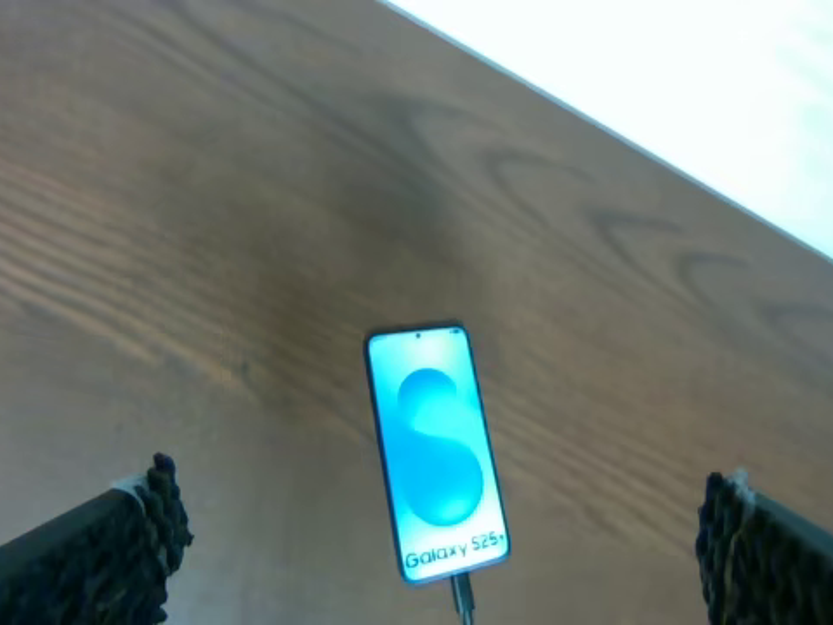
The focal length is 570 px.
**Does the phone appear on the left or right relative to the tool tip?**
left

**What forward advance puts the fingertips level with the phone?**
23.7 centimetres

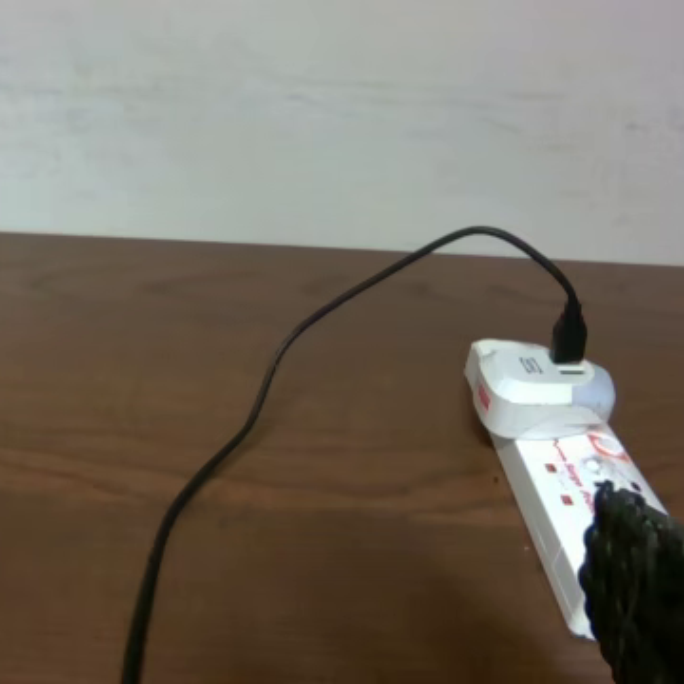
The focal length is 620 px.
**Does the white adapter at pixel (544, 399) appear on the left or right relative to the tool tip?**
right

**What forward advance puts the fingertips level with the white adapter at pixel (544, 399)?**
20.6 centimetres

